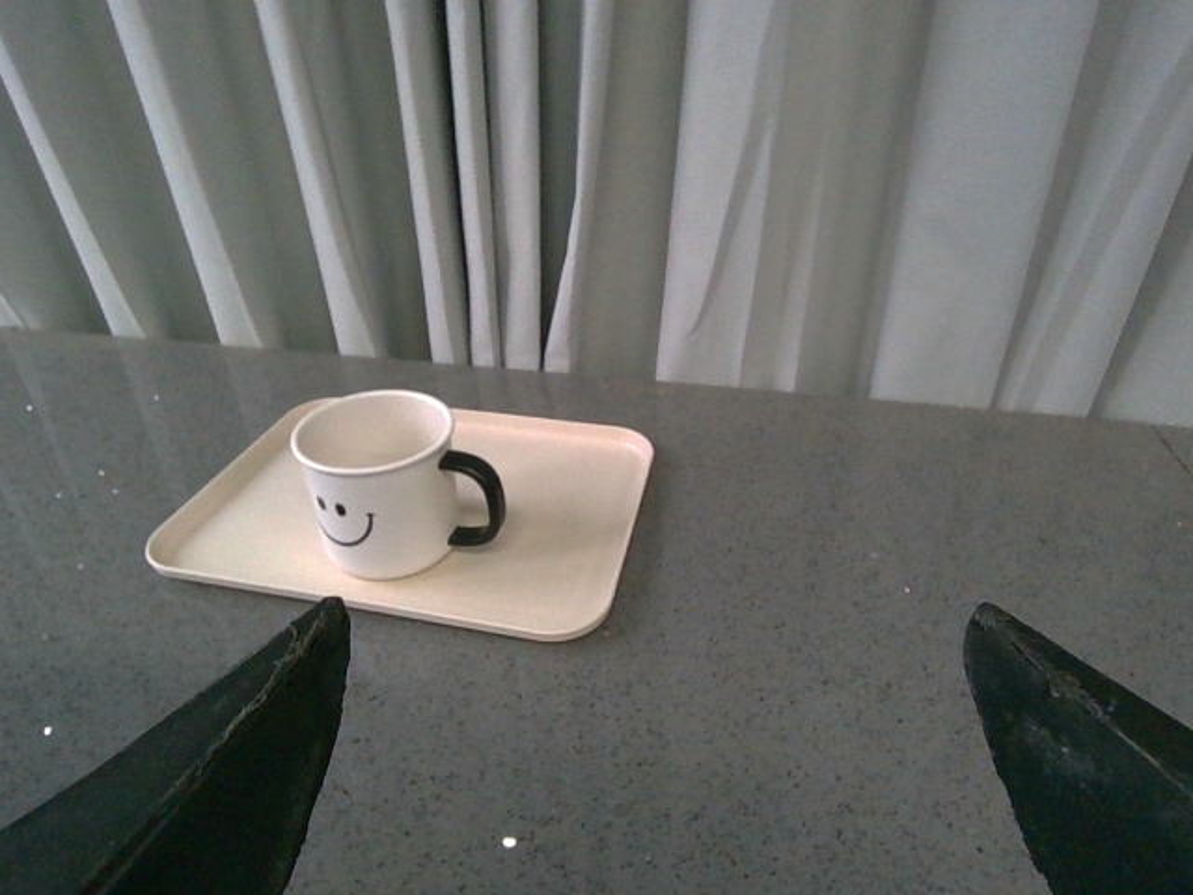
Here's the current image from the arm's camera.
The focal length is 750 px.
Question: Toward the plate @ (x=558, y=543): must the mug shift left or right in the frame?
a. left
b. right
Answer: b

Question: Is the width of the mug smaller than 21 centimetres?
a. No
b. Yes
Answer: b

